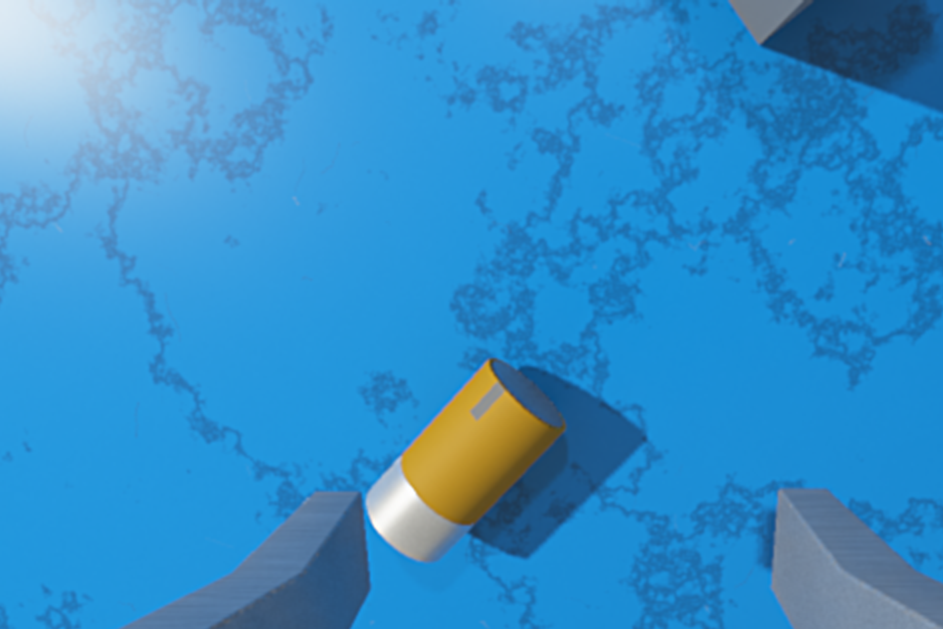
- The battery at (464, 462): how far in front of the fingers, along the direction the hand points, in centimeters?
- 6.8 centimetres.
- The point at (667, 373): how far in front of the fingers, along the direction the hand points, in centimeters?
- 10.0 centimetres.
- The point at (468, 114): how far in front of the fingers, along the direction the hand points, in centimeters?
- 10.5 centimetres.
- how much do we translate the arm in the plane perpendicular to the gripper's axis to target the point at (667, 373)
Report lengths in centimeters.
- 3.4 centimetres to the right, 0.6 centimetres up.
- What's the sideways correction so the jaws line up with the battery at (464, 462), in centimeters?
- 3.1 centimetres to the left.
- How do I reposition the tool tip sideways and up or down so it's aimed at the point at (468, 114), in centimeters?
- 3.2 centimetres to the left, 8.9 centimetres up.
